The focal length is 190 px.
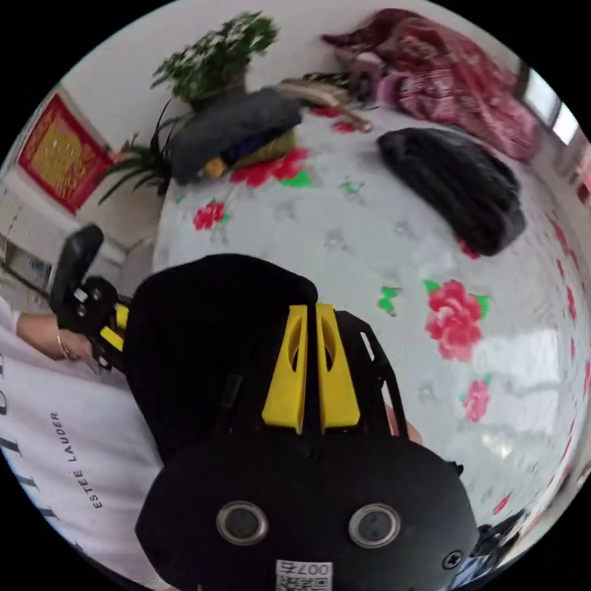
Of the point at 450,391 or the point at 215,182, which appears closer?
the point at 450,391

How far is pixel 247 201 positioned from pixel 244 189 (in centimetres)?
5.3

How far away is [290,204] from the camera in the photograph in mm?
407

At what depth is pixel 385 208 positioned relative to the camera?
1.242 feet

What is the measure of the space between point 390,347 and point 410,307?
87mm

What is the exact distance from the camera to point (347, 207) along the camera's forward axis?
0.389m

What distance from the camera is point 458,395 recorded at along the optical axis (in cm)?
24.3

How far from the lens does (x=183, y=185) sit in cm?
49.6

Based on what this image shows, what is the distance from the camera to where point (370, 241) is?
14.11 inches

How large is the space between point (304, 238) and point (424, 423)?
0.435 metres

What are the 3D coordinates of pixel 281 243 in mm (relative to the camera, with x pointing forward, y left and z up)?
(378, 29, 107)

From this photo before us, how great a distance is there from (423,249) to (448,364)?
241 mm

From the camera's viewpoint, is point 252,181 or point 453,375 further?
point 252,181

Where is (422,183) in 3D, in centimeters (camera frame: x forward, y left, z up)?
(35.9, -31.5, 29.0)

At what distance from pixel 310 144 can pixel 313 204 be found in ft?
0.879

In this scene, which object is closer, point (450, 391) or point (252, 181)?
point (450, 391)

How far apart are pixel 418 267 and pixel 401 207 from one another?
159 mm

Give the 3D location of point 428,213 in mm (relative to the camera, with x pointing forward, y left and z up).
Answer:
(364, -321, 207)

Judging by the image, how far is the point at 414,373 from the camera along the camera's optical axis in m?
0.273

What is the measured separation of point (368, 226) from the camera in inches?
14.52

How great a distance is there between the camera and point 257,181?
443 mm
